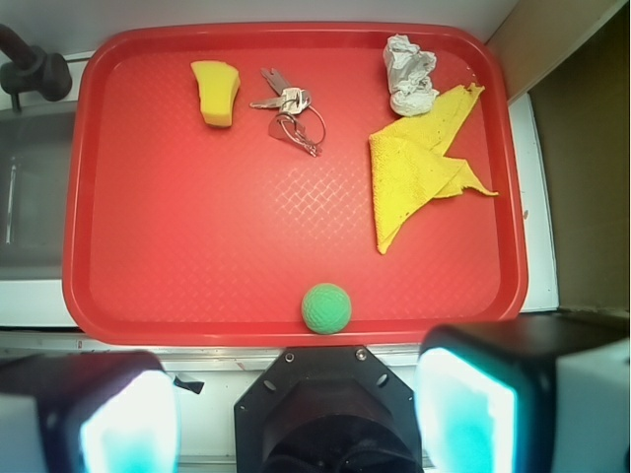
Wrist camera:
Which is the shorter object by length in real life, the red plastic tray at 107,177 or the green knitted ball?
The green knitted ball.
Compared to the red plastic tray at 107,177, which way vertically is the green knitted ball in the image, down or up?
Down.
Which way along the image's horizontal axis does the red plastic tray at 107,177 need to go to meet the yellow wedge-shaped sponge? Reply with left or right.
Right.
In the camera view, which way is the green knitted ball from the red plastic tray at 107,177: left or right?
Right.
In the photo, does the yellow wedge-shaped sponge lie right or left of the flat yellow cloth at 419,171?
Left.
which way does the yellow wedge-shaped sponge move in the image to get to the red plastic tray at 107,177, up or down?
Down.
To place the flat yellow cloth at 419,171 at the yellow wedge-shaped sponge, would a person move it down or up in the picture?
Up.
